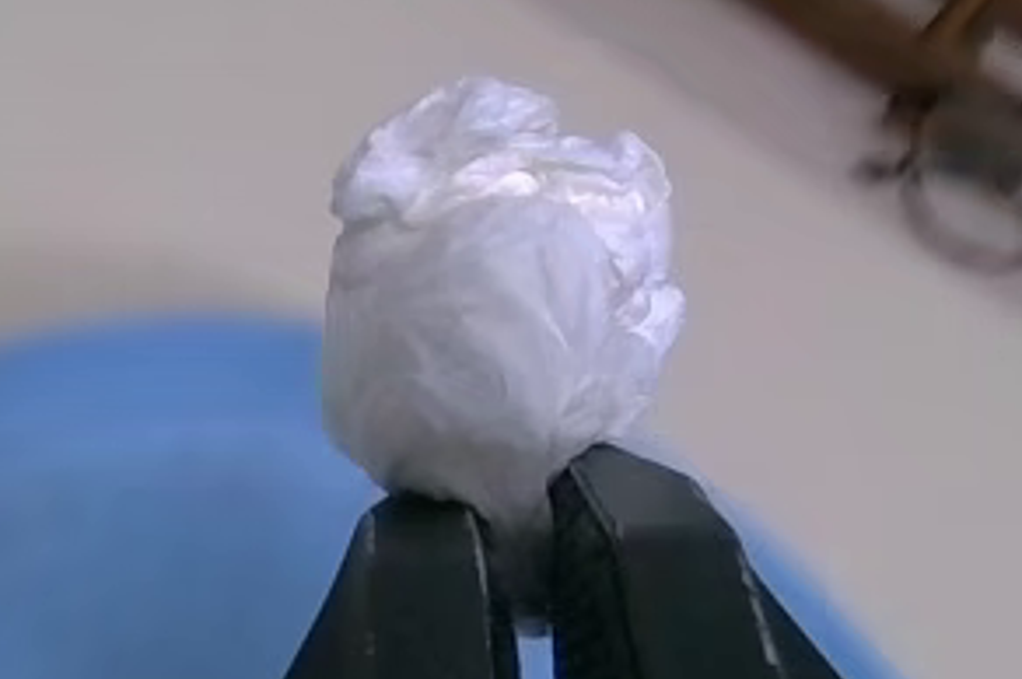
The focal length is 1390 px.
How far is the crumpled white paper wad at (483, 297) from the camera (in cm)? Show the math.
Real size ≈ 2.5 cm
Endpoints: (334, 245), (664, 361)
Apparent size = √((664 − 334)² + (361 − 245)²) = 350 px
Distance = focal length × real size ÷ apparent size = 1390 × 2.5 ÷ 350 = 9.9 cm
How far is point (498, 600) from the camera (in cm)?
8.0
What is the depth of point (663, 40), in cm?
41.1
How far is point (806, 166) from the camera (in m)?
0.40
